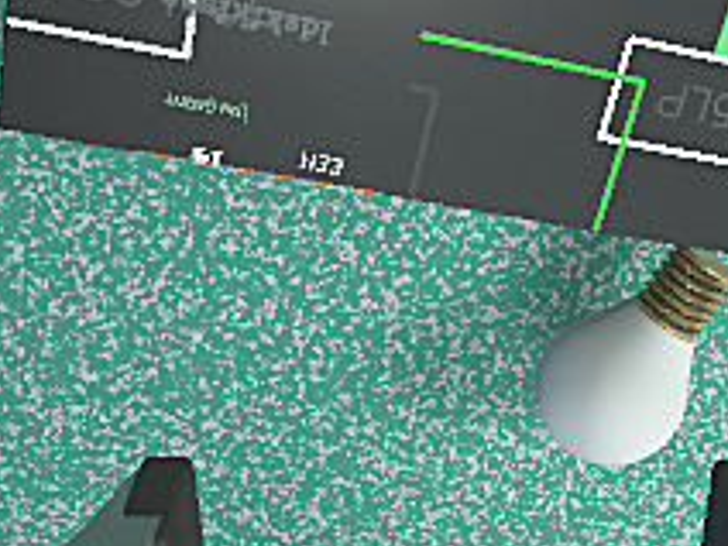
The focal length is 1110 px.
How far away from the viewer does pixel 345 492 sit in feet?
1.40

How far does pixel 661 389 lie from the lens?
1.178 ft

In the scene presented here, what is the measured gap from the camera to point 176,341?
392mm

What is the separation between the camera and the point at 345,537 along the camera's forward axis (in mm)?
436

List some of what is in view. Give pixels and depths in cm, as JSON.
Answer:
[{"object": "bulb", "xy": [630, 362], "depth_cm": 35.8}]

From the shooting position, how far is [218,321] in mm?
390
